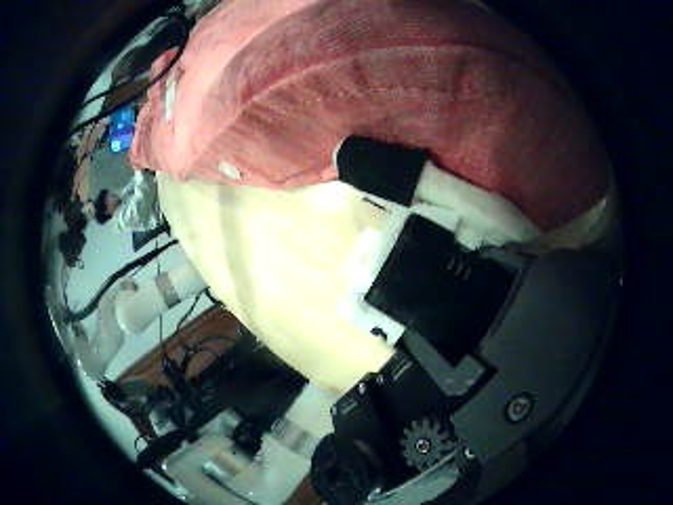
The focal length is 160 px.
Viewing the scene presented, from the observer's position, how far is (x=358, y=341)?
10.7 centimetres

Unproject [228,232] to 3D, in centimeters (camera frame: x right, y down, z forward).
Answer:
(-10.3, -1.6, 14.1)

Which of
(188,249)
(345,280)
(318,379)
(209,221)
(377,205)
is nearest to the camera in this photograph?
(377,205)

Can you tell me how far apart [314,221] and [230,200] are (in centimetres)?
8.9

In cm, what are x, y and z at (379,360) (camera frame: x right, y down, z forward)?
(3.8, 8.8, 10.5)

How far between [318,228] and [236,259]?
4.67 inches

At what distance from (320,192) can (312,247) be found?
1.26 inches

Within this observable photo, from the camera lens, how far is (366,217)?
0.069m

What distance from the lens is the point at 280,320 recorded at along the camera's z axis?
15.7 centimetres

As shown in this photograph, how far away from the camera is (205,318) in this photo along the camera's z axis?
1.266 m

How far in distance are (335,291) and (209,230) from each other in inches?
7.08

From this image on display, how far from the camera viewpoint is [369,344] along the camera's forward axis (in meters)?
0.102

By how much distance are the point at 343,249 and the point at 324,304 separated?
0.156ft

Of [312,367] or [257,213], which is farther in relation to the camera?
[312,367]

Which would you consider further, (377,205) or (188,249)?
(188,249)

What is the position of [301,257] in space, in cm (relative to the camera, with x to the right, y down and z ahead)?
(-1.9, 0.6, 10.0)

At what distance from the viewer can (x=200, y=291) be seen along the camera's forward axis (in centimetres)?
36.5

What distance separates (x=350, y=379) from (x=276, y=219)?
0.181 metres

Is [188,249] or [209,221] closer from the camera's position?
[209,221]

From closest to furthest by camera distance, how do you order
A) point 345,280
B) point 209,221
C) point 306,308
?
point 345,280
point 306,308
point 209,221

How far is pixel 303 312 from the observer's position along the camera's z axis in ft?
0.412

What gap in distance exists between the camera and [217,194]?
127 millimetres

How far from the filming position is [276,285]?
0.425ft
